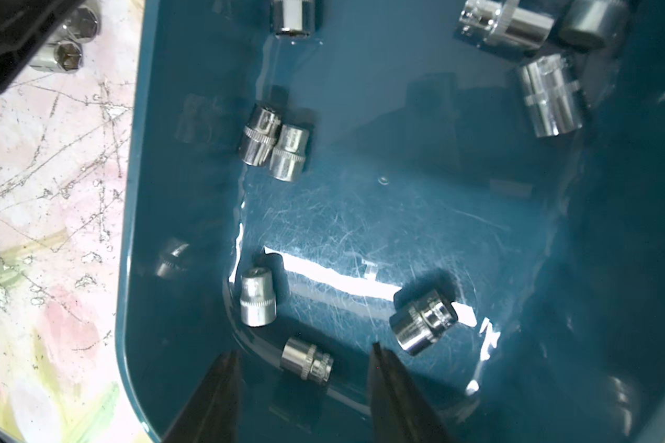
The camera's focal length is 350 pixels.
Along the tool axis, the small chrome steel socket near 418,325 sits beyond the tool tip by 4.9 centimeters.
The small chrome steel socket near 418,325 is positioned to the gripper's right.
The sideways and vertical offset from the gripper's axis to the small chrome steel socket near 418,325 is 5.1 centimeters right and 3.8 centimeters down.
